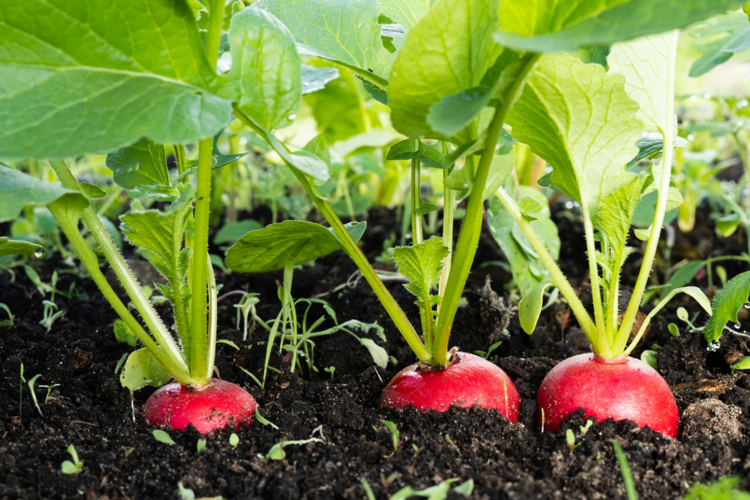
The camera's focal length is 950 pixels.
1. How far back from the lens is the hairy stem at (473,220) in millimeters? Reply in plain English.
Roughly 204 mm from the viewpoint.
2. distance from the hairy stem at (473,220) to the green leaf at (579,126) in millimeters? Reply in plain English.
33 mm or so.
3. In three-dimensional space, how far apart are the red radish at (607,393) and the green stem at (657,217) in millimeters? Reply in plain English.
Looks like 42 mm.
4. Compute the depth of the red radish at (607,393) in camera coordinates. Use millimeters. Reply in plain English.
Its depth is about 214 mm.
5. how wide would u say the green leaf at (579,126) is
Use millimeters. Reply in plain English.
34 mm or so.
